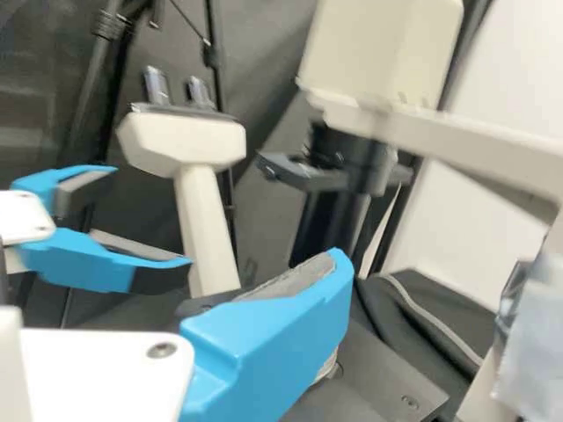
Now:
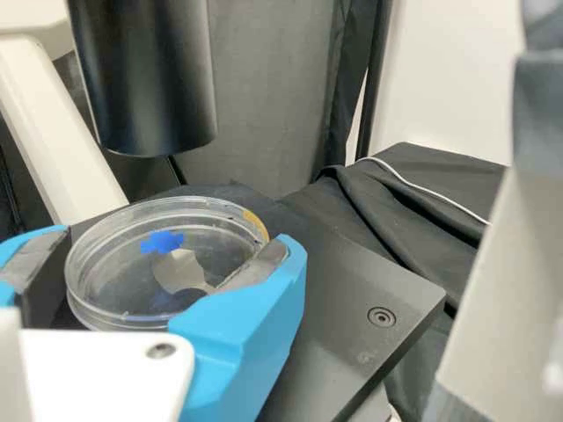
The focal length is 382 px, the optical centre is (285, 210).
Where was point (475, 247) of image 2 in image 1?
[465, 378]
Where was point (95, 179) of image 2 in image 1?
[228, 265]
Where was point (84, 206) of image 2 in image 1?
[220, 281]
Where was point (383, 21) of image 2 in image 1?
[414, 170]
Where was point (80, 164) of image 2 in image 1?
[222, 253]
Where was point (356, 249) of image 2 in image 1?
[394, 355]
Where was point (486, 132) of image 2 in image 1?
[485, 279]
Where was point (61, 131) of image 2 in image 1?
[215, 229]
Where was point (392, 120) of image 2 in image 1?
[407, 247]
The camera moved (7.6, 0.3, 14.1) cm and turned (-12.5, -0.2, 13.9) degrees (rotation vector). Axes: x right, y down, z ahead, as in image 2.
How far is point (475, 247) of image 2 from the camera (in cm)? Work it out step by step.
In image 1: (465, 378)
Lens distortion: small
With the camera's turn undone = (465, 378) rotated by (12.5, 0.2, -13.9) degrees = (480, 242)
Shift in x = 480 - 475 = 5 px, too small to triangulate
Depth by eye ≈ 54.3 cm
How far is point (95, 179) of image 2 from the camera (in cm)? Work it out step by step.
In image 1: (228, 265)
Lens distortion: small
With the camera's turn undone = (228, 265) rotated by (12.5, 0.2, -13.9) degrees = (235, 194)
Shift in x = 235 - 95 = 140 px
Pixels from centre = 235 - 285 = -50 px
Depth = (focal length · move right - pixels from centre · move ahead) / shift = (382 · 7.6 - (-50) · 14.1) / 140 = (2903.2 - (-705)) / 140 = 3608.2 / 140 = 25.8 cm
